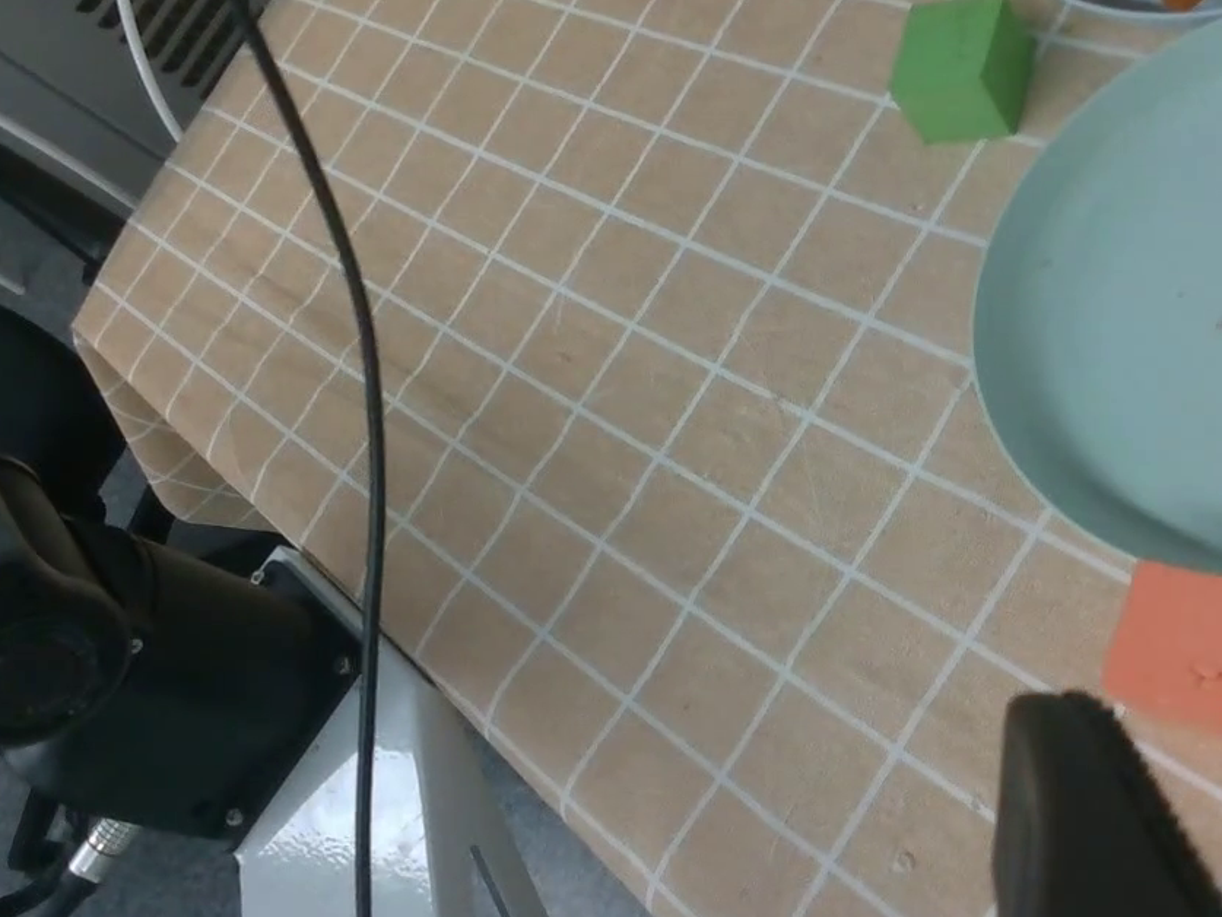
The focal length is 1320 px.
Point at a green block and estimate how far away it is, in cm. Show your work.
Position in the image: (965, 53)
Endpoints: (892, 74), (1031, 62)
Span in pixels = sqrt((1031 - 892)**2 + (74 - 62)**2) = 140 px
Physical span ~ 4.9 cm
Distance from the camera = focal length * physical span / span in pixels = 1320 * 4.9 / 140 = 46.2 cm
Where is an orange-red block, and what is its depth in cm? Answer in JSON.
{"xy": [1205, 637], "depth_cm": 33.1}
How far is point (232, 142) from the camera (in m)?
0.742
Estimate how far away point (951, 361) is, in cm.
44.0
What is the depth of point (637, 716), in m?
0.456
